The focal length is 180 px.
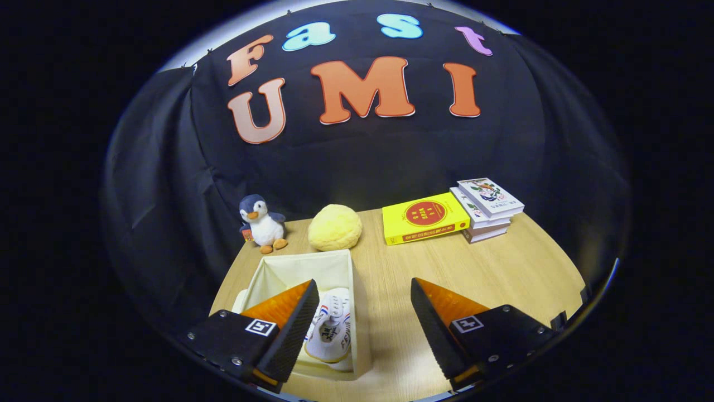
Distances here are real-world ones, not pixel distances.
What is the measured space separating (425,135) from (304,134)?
484mm

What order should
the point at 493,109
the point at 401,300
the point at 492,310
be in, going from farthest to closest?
1. the point at 493,109
2. the point at 401,300
3. the point at 492,310

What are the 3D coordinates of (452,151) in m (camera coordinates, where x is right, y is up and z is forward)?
(0.380, 0.275, 0.673)

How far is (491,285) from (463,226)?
0.225 m

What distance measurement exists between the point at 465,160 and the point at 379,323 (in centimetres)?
76.4

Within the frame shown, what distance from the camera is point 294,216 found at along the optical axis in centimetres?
87.9

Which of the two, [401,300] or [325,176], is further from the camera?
[325,176]

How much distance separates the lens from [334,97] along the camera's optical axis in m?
0.559

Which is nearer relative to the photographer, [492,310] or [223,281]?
[492,310]

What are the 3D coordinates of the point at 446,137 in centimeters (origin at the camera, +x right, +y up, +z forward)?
(34.4, 33.6, 64.3)

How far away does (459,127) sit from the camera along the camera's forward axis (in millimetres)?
615

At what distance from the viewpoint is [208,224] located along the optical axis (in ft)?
2.420

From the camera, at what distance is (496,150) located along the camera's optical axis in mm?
650

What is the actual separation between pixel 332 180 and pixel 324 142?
0.185m

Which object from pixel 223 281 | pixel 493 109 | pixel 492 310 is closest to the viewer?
pixel 492 310

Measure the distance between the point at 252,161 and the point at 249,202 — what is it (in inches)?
13.41

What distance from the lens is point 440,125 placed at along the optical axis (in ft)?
2.028

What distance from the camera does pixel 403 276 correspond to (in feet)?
1.399

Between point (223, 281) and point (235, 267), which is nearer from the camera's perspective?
point (223, 281)

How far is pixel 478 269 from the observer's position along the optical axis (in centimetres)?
38.6

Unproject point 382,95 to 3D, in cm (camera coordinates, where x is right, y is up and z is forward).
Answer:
(7.5, 48.0, 55.5)

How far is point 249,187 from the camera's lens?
2.624 feet

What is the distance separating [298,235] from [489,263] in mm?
661
